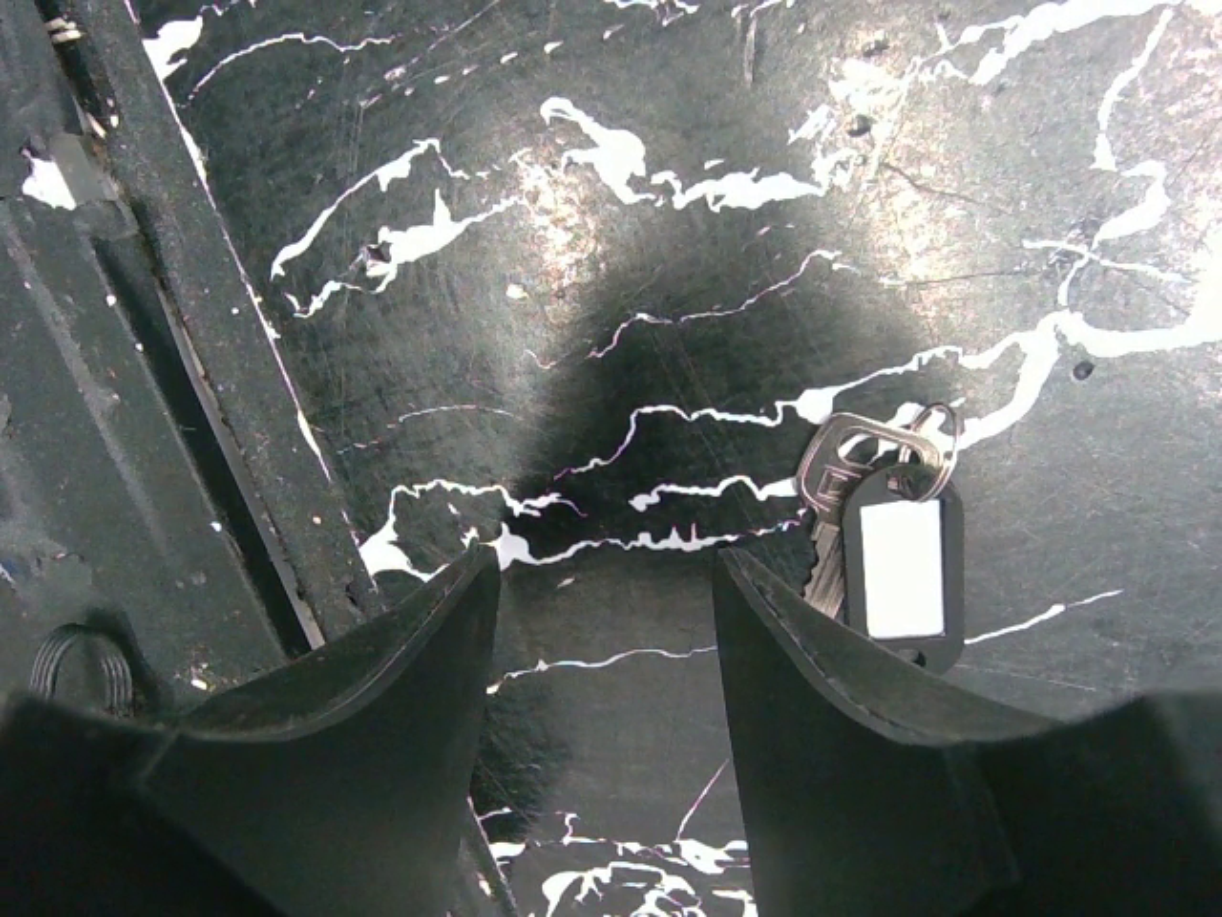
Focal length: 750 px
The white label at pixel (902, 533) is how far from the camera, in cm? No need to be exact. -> 14 cm
